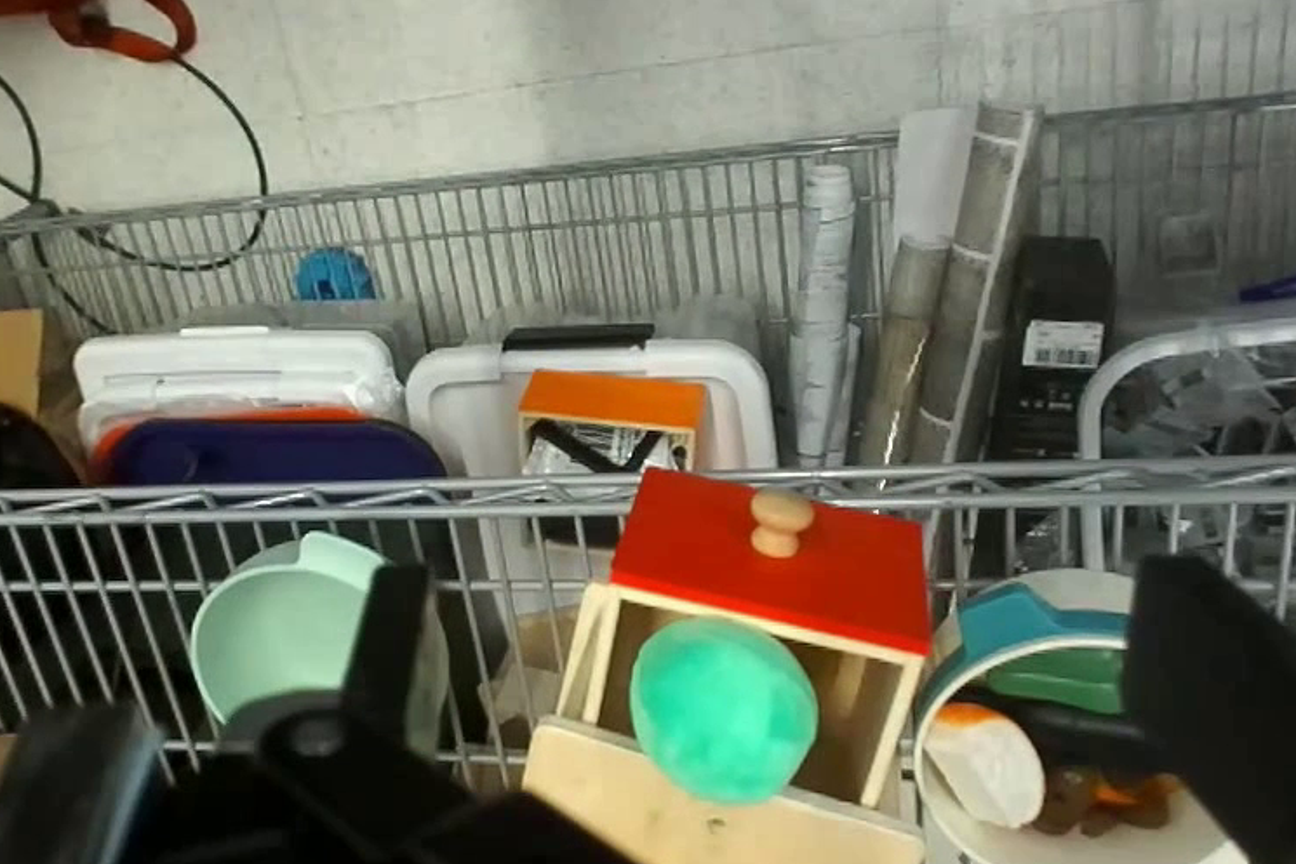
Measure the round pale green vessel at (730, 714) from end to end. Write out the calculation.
Physical size ≈ 6.5 cm
Edges: (634, 666), (807, 752)
Size in pixels = √((807 - 634)² + (752 - 666)²) = 193 px
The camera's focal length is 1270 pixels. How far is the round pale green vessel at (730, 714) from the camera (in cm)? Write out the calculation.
Depth = focal length × physical size / size in pixels = 1270 × 6.5 / 193 = 42.8 cm
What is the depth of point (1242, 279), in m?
1.035
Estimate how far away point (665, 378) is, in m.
0.952
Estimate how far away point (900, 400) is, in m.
1.081
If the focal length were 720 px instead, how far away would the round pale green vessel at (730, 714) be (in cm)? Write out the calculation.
Depth = focal length × physical size / size in pixels = 720 × 6.5 / 193 = 24.2 cm
